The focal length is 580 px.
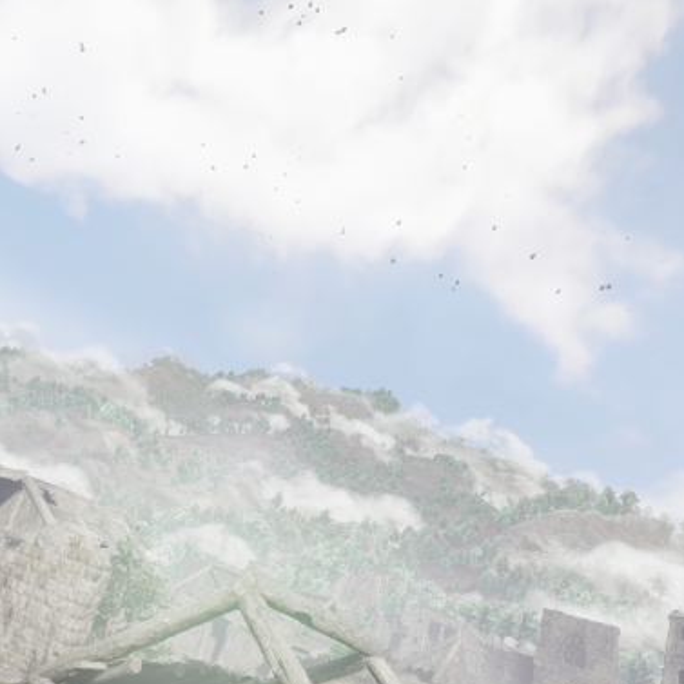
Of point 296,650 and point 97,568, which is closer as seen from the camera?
point 97,568

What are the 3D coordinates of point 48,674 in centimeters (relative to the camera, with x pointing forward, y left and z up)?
(1026, 586, -667)

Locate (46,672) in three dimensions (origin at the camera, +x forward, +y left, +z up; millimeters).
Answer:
(10296, 5921, -6663)

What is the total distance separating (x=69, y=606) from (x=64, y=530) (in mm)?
1932

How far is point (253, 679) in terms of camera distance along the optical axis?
1314 centimetres

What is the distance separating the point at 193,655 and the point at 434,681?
17064mm

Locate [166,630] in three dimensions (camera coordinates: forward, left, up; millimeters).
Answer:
(9722, 3218, -5293)

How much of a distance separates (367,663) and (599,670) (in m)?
49.6

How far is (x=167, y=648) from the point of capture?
812 inches

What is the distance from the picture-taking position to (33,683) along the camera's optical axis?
1016 cm

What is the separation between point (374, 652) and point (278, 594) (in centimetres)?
375

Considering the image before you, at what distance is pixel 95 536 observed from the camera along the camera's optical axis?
13.5 metres

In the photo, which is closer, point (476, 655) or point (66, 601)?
point (66, 601)

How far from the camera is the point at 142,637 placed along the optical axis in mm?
9795

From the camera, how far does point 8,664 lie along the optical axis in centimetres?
1222

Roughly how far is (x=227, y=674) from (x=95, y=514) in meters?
23.3

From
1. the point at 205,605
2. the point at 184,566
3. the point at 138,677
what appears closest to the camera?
the point at 205,605

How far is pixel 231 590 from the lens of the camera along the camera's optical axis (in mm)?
9503

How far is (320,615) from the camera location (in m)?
11.0

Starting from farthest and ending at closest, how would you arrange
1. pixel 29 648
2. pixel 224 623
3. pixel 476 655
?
pixel 476 655 → pixel 224 623 → pixel 29 648

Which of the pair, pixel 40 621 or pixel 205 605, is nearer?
pixel 205 605

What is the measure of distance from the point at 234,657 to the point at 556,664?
31.6m

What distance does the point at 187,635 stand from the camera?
3953cm
